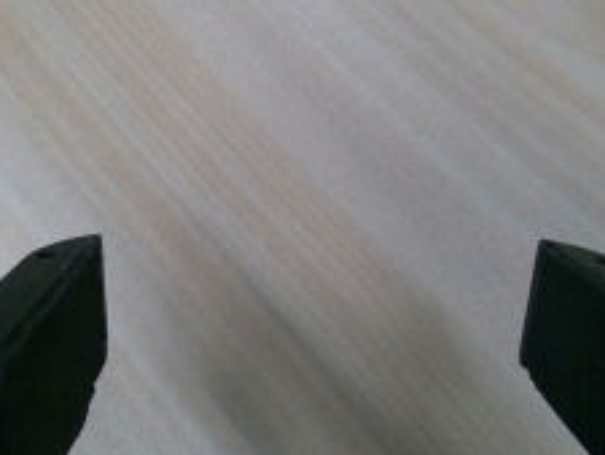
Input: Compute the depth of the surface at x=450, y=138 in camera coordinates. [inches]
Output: The depth of the surface at x=450, y=138 is 5.4 inches.
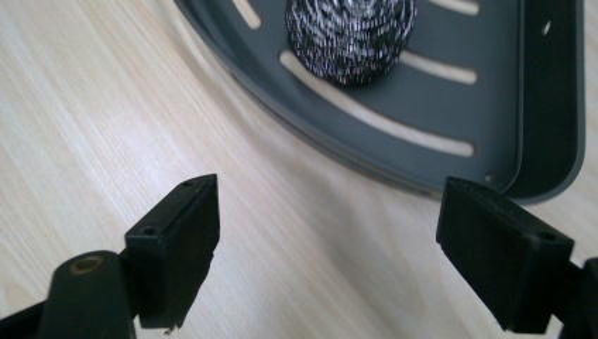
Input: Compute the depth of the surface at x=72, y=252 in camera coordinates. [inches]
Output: The depth of the surface at x=72, y=252 is 6.7 inches.
